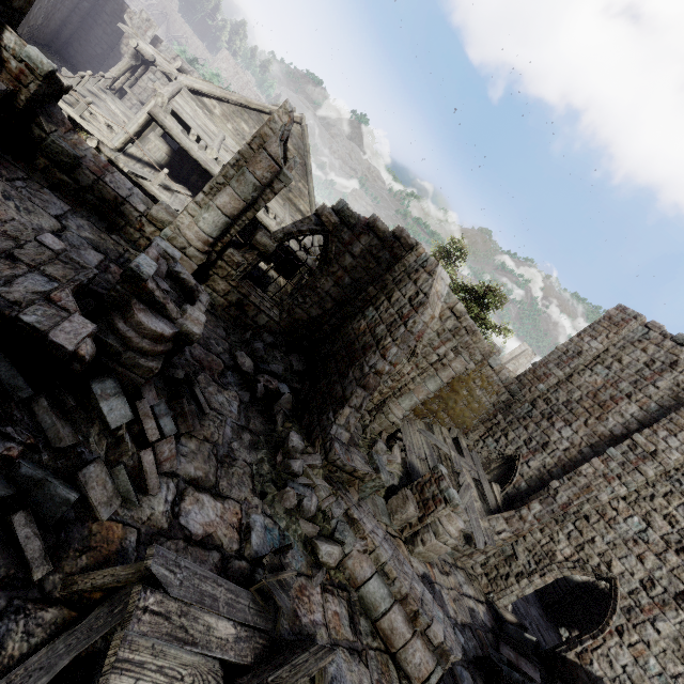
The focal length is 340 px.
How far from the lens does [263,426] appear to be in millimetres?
8484

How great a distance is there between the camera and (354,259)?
10844 millimetres

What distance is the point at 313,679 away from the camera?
5184 mm

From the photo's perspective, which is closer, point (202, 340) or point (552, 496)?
point (202, 340)

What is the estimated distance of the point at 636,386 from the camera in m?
13.8

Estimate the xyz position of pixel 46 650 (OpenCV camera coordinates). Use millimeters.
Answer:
(-2641, 2756, 3057)

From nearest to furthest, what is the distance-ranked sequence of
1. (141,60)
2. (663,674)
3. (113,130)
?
(663,674) → (113,130) → (141,60)

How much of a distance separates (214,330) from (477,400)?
11997 millimetres

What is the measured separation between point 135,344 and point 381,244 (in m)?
7.90

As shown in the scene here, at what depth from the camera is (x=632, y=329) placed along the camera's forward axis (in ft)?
49.4

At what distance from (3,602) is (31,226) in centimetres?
649

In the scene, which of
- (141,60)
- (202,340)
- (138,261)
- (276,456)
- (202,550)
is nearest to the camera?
(138,261)

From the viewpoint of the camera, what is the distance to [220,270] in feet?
33.3

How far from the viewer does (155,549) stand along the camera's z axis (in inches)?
136

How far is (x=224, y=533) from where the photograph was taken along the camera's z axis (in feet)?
18.4

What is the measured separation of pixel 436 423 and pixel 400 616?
32.7ft

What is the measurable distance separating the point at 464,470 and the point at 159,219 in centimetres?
1450

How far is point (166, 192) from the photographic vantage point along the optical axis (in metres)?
13.8

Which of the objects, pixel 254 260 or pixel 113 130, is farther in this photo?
pixel 113 130

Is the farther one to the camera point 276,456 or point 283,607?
point 276,456

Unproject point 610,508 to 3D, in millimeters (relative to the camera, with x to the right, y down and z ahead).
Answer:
(9523, 5888, 12117)

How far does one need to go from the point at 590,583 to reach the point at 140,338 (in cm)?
2412

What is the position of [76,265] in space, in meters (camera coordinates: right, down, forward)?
(-3.56, -1.02, 4.59)
